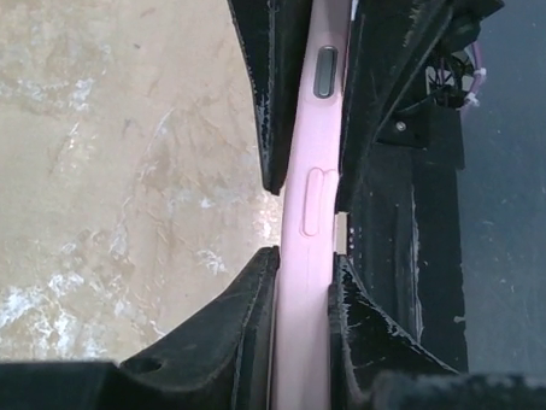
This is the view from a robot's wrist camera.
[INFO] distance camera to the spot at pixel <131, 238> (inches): 16
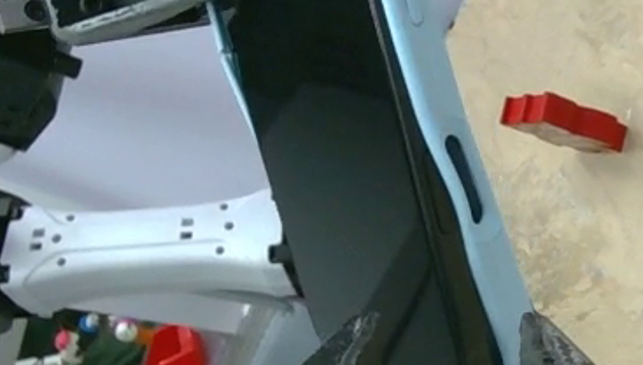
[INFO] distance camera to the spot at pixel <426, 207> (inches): 6
